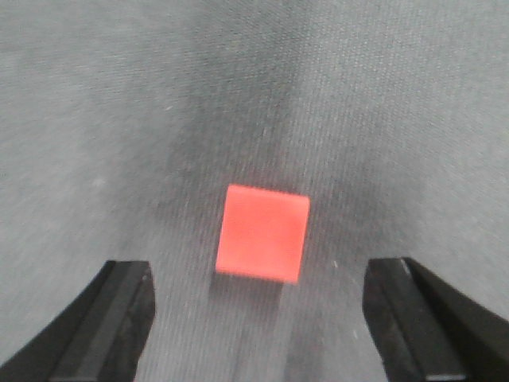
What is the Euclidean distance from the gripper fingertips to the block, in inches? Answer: 1.7
